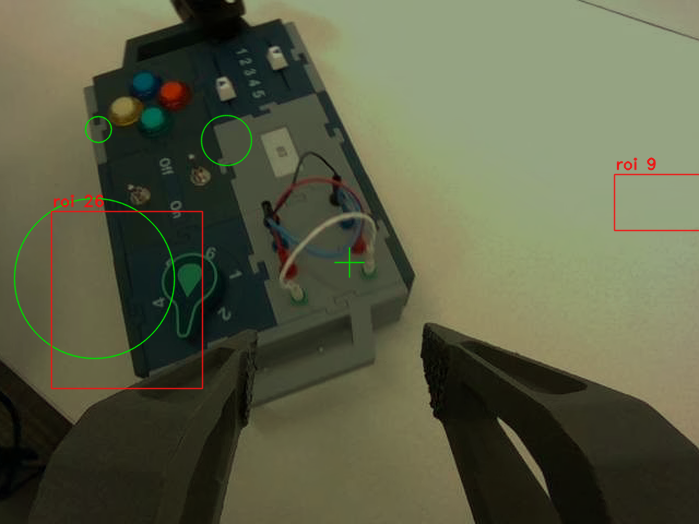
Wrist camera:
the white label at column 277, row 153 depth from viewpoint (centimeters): 40.4
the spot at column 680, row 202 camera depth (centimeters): 47.0
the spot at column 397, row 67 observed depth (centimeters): 54.7
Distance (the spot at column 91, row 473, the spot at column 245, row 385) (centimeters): 5.9
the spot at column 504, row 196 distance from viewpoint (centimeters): 47.6
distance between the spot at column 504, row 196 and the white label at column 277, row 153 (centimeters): 23.1
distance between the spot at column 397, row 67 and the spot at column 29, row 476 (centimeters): 74.5
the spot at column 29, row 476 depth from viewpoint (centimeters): 62.5
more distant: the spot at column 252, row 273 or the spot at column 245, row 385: spot at column 252, row 273
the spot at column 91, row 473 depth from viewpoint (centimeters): 6.6
